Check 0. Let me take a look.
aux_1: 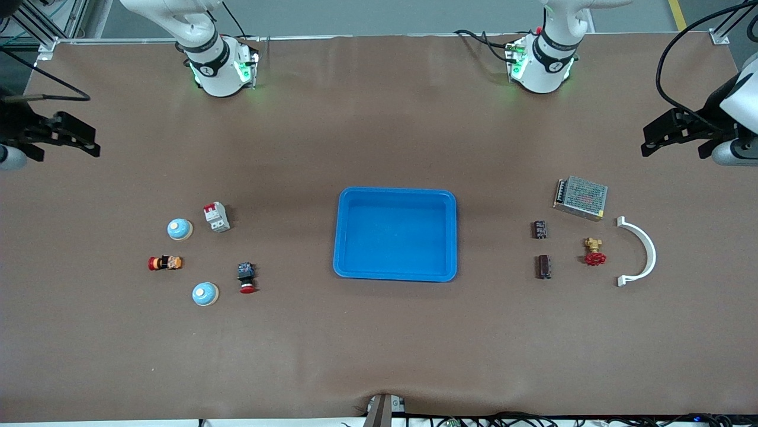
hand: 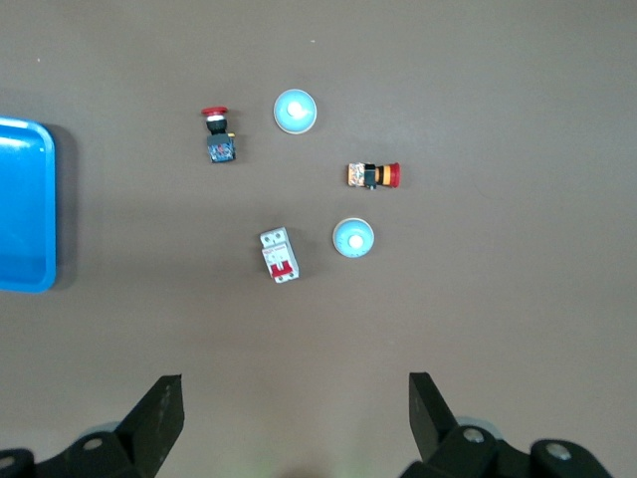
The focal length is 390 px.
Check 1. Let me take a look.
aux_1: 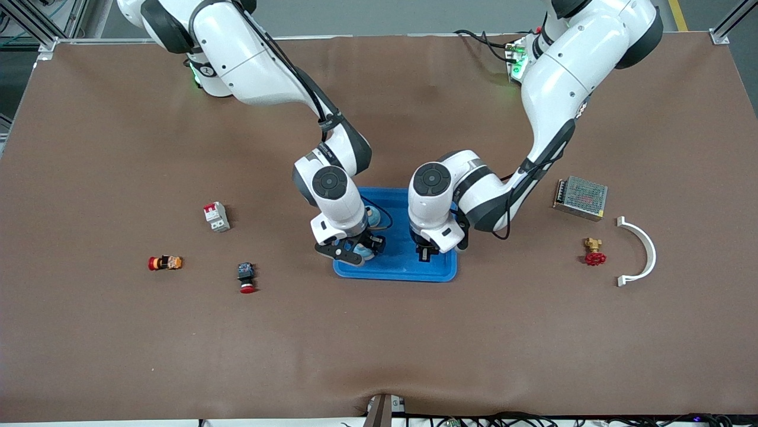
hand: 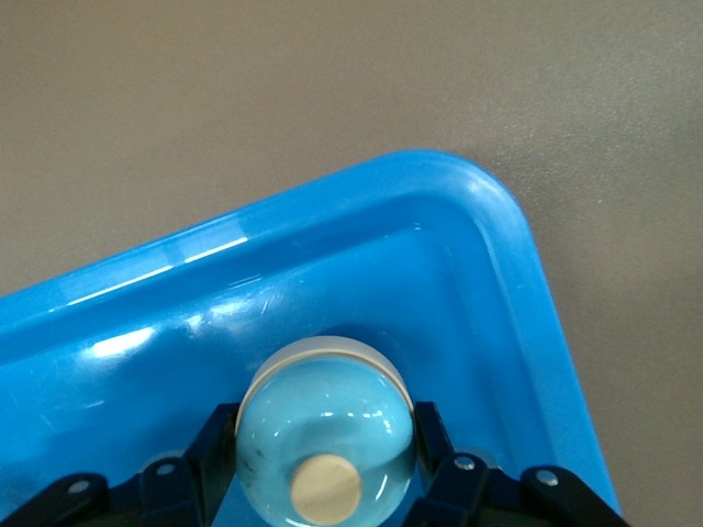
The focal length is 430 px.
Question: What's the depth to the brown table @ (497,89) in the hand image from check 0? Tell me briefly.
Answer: 57.9cm or so.

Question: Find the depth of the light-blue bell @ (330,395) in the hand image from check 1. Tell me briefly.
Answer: Estimated at 12.5cm.

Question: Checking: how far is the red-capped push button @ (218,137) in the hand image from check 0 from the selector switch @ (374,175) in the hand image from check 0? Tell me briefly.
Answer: About 23.7cm.

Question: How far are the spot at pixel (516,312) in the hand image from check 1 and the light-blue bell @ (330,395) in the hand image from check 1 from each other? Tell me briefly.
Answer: About 6.4cm, straight-line.

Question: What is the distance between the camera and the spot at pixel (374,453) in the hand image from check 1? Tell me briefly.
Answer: Estimated at 12.2cm.

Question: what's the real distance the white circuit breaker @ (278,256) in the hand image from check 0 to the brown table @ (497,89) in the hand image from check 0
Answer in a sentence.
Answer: It's about 41.5cm.

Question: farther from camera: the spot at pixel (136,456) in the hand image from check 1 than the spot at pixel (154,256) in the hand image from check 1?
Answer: Yes.

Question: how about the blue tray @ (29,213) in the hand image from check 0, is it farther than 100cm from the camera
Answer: No.

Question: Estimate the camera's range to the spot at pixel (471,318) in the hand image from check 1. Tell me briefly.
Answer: Somewhere near 16.0cm.

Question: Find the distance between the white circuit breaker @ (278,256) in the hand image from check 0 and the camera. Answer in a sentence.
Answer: It's 56.0cm away.

